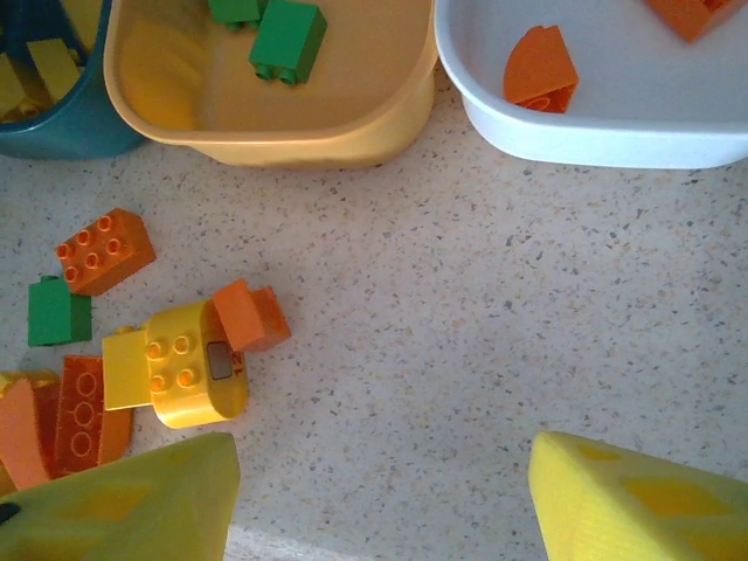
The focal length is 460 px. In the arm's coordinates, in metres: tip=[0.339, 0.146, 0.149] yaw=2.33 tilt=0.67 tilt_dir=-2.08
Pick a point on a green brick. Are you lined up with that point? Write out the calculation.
Green brick: at (59, 312)
Going straight down, the gripper lands at: (445, 401)
Gap right in the picture ≈ -0.224 m
Gap up in the picture ≈ 0.050 m
Picture right, in the arm's axes = (cos(yaw), sin(yaw)) = (cos(2.33), sin(2.33)) = (-0.688, 0.725)
Picture up, in the arm's axes = (-sin(yaw), cos(yaw)) = (-0.725, -0.688)
Move = gap right * picture right + gap up * picture up = -0.224 * (-0.688, 0.725) + 0.050 * (-0.725, -0.688) = (0.118, -0.197) m
New position = tip + move = (0.339, 0.146) + (0.118, -0.197) = (0.457, -0.051) m
Length of the move = sqrt(0.118^2 + (-0.197)^2) = 0.230 m
Lined up (within 0.02 m)? 0.230 >= 0.02, so no
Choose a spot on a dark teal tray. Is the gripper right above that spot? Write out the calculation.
Dark teal tray: at (82, 127)
Going straight down, the gripper lands at: (445, 401)
Gap right in the picture ≈ -0.185 m
Gap up in the picture ≈ 0.145 m
Picture right, in the arm's axes = (cos(yaw), sin(yaw)) = (cos(2.33), sin(2.33)) = (-0.688, 0.725)
Picture up, in the arm's axes = (-sin(yaw), cos(yaw)) = (-0.725, -0.688)
Move = gap right * picture right + gap up * picture up = -0.185 * (-0.688, 0.725) + 0.145 * (-0.725, -0.688) = (0.022, -0.234) m
New position = tip + move = (0.339, 0.146) + (0.022, -0.234) = (0.361, -0.088) m
Length of the move = sqrt(0.022^2 + (-0.234)^2) = 0.235 m
Lined up (within 0.02 m)? 0.235 >= 0.02, so no
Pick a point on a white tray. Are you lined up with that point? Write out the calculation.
White tray: at (660, 102)
Going straight down, the gripper lands at: (445, 401)
Gap right in the picture ≈ 0.108 m
Gap up in the picture ≈ 0.139 m
Picture right, in the arm's axes = (cos(yaw), sin(yaw)) = (cos(2.33), sin(2.33)) = (-0.688, 0.725)
Picture up, in the arm's axes = (-sin(yaw), cos(yaw)) = (-0.725, -0.688)
Move = gap right * picture right + gap up * picture up = 0.108 * (-0.688, 0.725) + 0.139 * (-0.725, -0.688) = (-0.175, -0.017) m
New position = tip + move = (0.339, 0.146) + (-0.175, -0.017) = (0.164, 0.129) m
Length of the move = sqrt((-0.175)^2 + (-0.017)^2) = 0.176 m
Lined up (within 0.02 m)? 0.176 >= 0.02, so no
